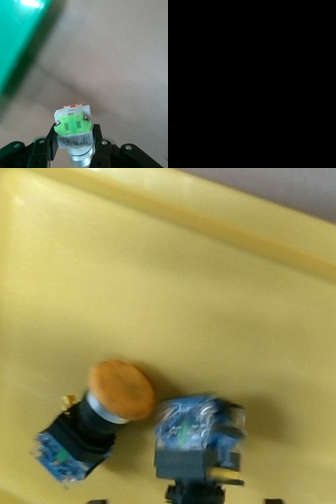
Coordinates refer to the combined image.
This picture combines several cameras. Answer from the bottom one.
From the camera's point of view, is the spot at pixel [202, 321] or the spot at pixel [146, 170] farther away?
spot at pixel [202, 321]
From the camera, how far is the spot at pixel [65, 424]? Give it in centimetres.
23.3
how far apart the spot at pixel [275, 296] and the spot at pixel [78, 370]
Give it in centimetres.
12.7
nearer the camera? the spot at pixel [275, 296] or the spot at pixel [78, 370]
spot at pixel [275, 296]
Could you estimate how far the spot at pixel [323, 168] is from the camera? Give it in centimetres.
17.8
